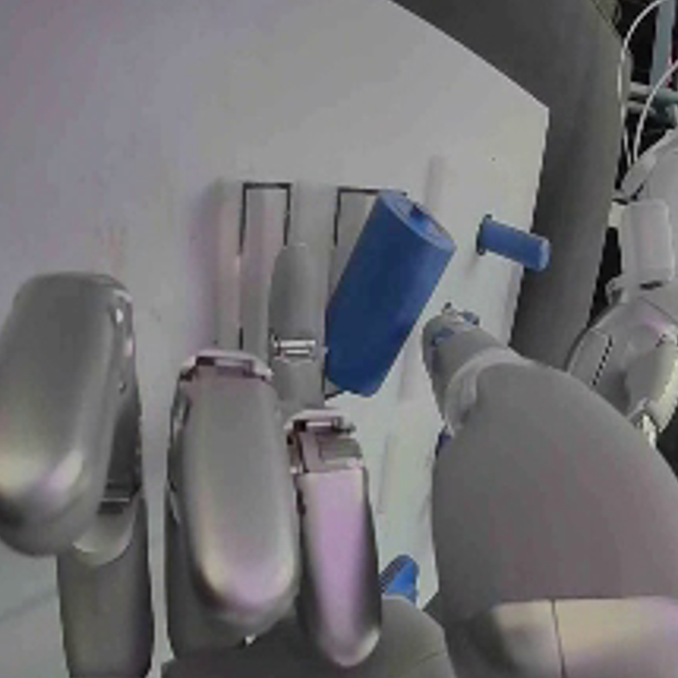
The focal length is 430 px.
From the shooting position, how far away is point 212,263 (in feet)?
0.450

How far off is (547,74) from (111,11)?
0.309 meters

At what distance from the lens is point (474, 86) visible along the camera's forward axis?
0.217 m

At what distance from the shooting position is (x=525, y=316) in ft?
1.209

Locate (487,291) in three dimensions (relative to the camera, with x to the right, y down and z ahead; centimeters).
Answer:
(10.5, -2.7, 28.9)

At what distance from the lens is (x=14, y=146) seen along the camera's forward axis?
0.287 ft

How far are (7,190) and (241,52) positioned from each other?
0.253 ft

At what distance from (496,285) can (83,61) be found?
0.276 meters

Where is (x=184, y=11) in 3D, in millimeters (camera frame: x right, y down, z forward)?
(-47, -77, 108)

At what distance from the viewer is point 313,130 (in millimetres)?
152

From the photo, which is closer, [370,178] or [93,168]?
[93,168]

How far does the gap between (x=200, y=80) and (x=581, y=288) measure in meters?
0.534

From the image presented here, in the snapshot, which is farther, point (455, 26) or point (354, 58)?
point (455, 26)

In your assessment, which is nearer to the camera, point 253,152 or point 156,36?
point 156,36

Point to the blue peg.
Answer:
(389, 288)

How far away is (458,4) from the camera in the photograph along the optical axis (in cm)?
19.4

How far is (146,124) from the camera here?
11.1 cm

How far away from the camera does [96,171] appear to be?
0.343 ft
